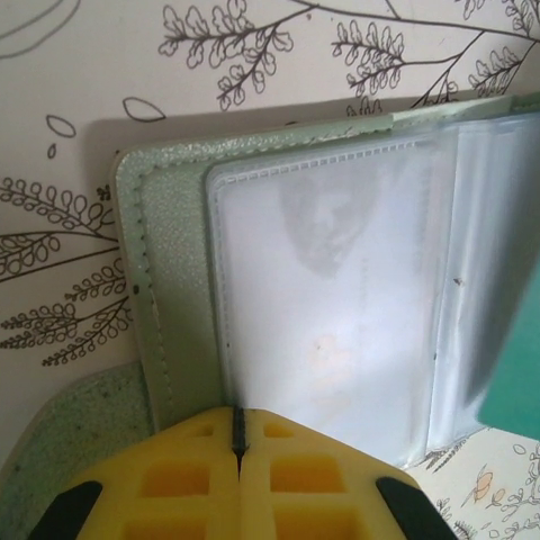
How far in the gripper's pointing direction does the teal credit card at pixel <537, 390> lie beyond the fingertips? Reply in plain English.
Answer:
The forward distance from the fingertips along the gripper's axis to the teal credit card at pixel <537, 390> is 2.4 cm.
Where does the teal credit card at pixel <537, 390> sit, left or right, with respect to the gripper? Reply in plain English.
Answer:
Measured against the claw, the teal credit card at pixel <537, 390> lies right.
